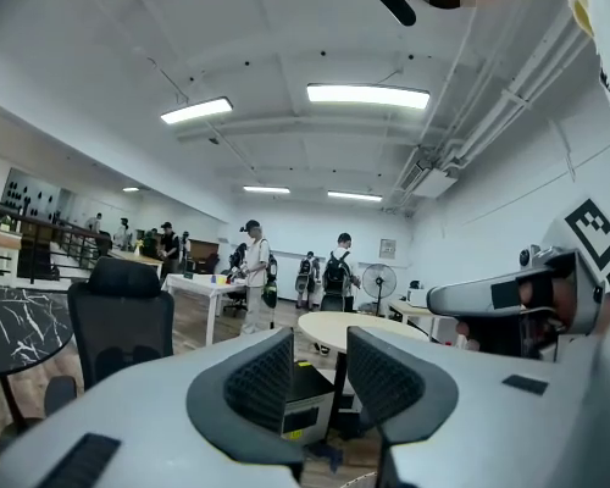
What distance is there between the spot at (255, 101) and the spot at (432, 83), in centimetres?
303.2 centimetres

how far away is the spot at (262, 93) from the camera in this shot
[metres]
2.675 metres

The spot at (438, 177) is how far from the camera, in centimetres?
285.9 centimetres

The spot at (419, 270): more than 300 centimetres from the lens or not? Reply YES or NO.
YES

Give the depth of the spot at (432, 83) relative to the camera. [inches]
68.7 inches

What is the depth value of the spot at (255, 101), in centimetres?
287.7 centimetres

